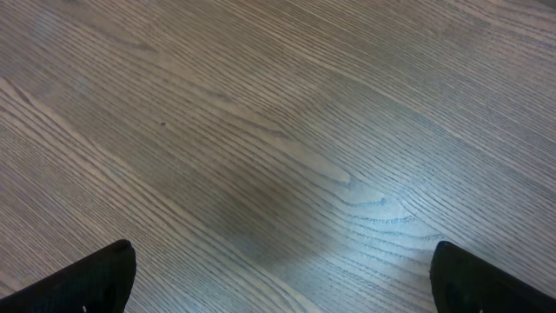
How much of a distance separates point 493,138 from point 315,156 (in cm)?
17.3

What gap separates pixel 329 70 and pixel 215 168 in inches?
6.09

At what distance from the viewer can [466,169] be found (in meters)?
0.270

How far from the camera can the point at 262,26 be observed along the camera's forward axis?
30.4 centimetres

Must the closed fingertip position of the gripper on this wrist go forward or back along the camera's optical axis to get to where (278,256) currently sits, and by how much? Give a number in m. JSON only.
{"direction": "forward", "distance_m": 0.179}

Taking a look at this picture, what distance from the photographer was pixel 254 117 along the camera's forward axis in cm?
29.3

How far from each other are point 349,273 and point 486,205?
0.144 metres

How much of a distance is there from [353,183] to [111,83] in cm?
28.2

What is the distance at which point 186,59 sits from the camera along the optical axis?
0.307 meters

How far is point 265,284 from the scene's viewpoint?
0.272 meters

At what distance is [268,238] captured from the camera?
0.910ft

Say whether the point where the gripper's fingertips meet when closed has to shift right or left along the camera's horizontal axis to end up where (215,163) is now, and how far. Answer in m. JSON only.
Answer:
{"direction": "left", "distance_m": 0.065}

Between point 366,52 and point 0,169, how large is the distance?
1.372 feet

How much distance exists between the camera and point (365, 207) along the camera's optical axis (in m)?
0.274

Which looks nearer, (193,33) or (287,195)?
(287,195)

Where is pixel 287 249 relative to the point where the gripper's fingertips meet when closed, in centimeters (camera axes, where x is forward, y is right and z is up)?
(17.9, 0.9, -5.5)

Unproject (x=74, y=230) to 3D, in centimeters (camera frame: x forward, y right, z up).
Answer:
(29.5, -21.7, -7.7)

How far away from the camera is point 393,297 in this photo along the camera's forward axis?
0.262 metres

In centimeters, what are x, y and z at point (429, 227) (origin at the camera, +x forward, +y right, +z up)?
(26.7, 14.3, -6.6)

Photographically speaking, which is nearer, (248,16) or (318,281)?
(318,281)

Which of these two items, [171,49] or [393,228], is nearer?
[393,228]

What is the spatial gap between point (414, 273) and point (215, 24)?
326 millimetres

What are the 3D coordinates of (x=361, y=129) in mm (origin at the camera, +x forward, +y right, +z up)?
(283, 83, 28)

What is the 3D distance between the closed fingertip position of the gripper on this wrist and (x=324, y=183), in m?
0.190

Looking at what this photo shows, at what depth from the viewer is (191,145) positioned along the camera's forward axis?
295 millimetres
